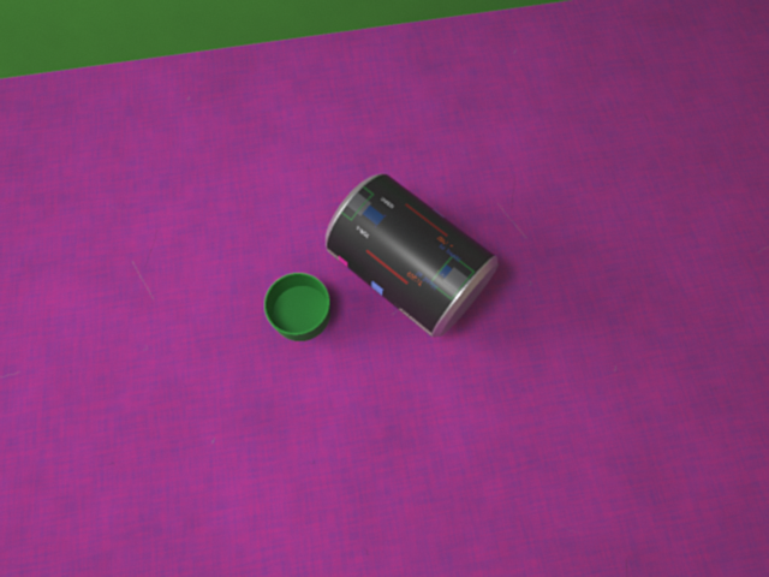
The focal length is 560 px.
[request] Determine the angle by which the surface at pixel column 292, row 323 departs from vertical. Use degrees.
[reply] 90
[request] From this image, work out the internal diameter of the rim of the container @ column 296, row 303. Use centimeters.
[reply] 4.6
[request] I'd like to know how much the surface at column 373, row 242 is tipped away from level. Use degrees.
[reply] 34
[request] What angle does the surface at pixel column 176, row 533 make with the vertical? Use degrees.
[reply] 90
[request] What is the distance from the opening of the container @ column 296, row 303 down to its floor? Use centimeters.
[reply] 2.3
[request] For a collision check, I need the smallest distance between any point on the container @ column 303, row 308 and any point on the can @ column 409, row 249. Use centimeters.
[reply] 2.1
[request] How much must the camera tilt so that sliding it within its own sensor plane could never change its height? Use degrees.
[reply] 20
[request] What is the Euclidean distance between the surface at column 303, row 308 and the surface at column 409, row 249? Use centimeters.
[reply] 10.8
